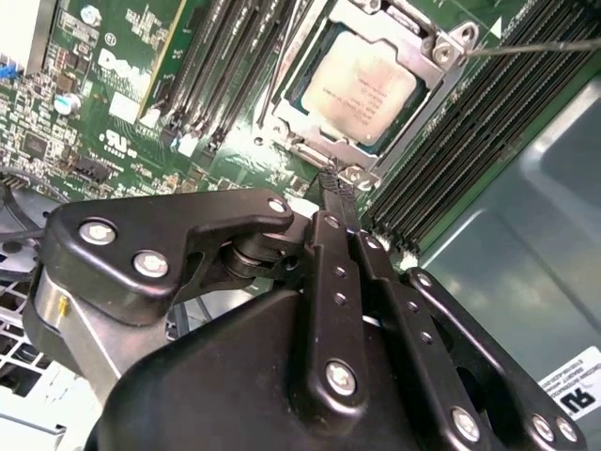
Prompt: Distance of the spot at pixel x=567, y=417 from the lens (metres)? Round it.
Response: approx. 0.09 meters

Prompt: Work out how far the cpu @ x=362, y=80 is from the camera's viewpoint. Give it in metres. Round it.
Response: approx. 0.17 meters

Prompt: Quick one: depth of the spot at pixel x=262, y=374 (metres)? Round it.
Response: approx. 0.06 meters

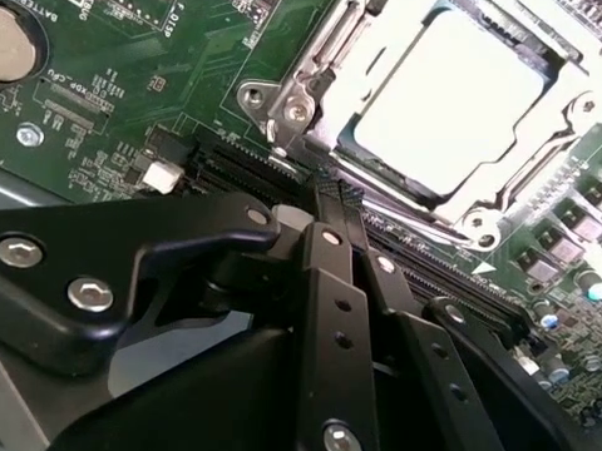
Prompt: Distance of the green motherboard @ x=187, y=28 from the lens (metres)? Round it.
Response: approx. 0.14 meters

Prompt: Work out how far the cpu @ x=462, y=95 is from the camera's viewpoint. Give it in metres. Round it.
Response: approx. 0.14 meters

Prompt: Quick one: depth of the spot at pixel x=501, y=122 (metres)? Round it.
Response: approx. 0.15 meters

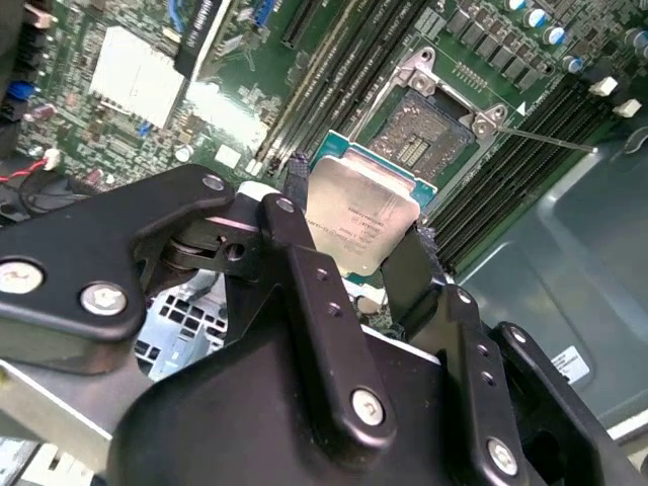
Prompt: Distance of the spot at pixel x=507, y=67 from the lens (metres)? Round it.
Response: approx. 0.22 meters

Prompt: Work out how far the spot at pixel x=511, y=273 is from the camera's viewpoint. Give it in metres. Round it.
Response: approx. 0.26 meters

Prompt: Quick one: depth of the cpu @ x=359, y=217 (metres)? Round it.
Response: approx. 0.15 meters

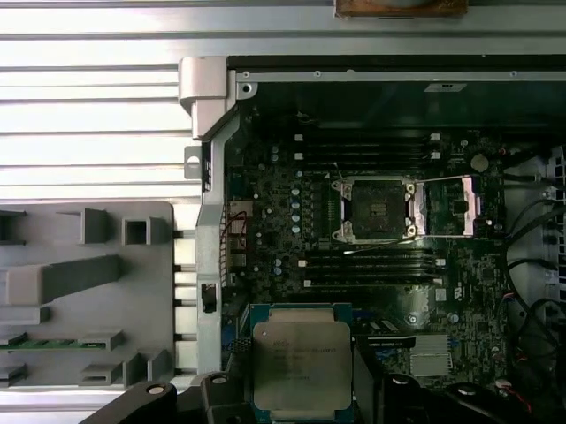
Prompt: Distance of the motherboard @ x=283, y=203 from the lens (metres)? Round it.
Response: approx. 0.39 meters

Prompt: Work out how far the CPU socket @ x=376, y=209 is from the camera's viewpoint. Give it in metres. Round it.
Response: approx. 0.39 meters

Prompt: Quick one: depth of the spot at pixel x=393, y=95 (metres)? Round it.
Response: approx. 0.29 meters

